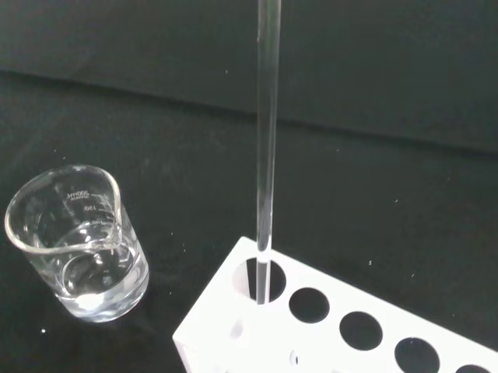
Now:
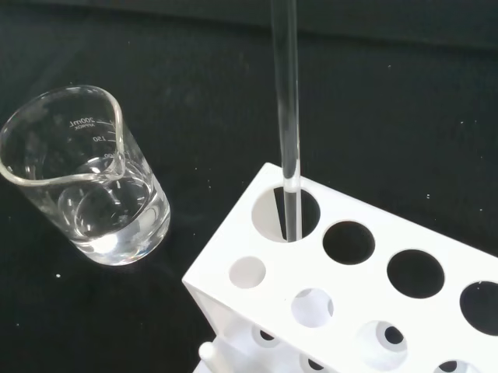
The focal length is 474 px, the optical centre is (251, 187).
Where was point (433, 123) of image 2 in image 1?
[374, 199]
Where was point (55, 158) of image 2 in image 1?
[51, 225]
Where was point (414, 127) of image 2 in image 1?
[359, 202]
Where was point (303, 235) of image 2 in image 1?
[270, 298]
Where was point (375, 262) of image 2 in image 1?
[330, 321]
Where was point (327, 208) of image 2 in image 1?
[292, 276]
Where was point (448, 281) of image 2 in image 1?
[385, 338]
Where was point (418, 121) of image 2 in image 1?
[362, 197]
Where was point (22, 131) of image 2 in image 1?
[27, 203]
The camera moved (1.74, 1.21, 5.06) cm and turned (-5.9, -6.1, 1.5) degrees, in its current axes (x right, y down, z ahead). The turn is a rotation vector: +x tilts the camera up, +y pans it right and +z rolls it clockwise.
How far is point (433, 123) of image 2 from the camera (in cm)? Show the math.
Same point in image 1: (374, 199)
Lens distortion: small
With the camera's turn undone = (374, 199) rotated by (5.9, 6.1, -1.5) degrees = (430, 146)
Disparity in y = 146 - 123 = 23 px
Pixels from centre = 146 - 187 = -41 px
Depth = (focal length × move down - pixels from centre × move ahead) / disparity = (474 × 1.21 - (-41) × 5.06) / 23 = (573.54 - (-207.46)) / 23 = 781 / 23 = 34.0 cm
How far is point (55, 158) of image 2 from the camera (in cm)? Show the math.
Same point in image 1: (51, 225)
Lens distortion: small
With the camera's turn undone = (51, 225) rotated by (5.9, 6.1, -1.5) degrees = (109, 180)
Disparity in x = 109 - 55 = 54 px
Pixels from centre = 109 - 251 = -142 px
Depth = (focal length × move right - pixels from centre × move ahead) / disparity = (474 × 1.74 - (-142) × 5.06) / 54 = (824.76 - (-718.52)) / 54 = 1543.28 / 54 = 28.6 cm
